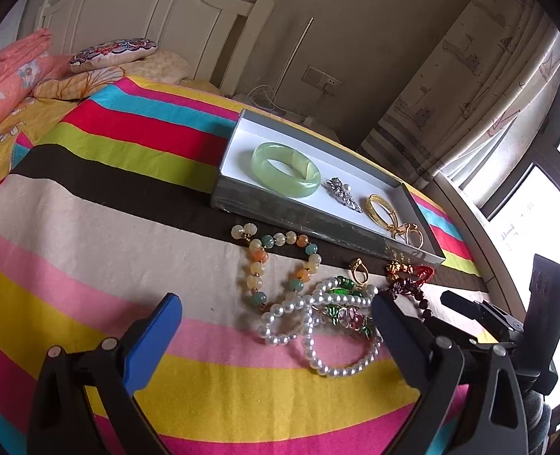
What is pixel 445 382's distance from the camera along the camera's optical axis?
1.73 inches

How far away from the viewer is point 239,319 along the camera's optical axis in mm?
129

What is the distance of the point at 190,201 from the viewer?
0.174 metres

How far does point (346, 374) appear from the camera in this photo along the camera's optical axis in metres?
0.125

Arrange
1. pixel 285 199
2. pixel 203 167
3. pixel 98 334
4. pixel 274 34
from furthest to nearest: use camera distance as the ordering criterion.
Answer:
pixel 274 34
pixel 203 167
pixel 285 199
pixel 98 334

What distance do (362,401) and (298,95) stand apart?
111.2 cm

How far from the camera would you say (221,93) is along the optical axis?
0.844 m

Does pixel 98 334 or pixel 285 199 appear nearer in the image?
pixel 98 334

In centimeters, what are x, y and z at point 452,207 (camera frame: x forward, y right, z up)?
(55.4, 52.1, 6.3)

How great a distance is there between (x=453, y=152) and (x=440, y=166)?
6.7 centimetres

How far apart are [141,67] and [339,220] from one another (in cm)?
82.9

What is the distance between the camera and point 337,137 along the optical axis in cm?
101.5

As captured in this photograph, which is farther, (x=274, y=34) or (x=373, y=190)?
(x=274, y=34)

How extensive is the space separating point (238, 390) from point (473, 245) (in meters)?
0.645

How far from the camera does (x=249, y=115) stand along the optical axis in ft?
0.923

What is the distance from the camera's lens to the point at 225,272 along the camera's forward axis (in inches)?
5.77

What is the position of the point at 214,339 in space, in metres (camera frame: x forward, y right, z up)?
(0.114, -0.036, -0.062)

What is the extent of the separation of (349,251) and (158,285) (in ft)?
0.562

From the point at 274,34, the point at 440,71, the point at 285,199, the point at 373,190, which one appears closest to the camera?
the point at 285,199

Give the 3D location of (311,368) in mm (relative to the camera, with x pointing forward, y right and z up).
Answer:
(124, 20, -88)

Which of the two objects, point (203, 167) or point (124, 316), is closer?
point (124, 316)

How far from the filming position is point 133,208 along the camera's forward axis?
0.475 feet

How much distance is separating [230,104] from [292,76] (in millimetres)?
729
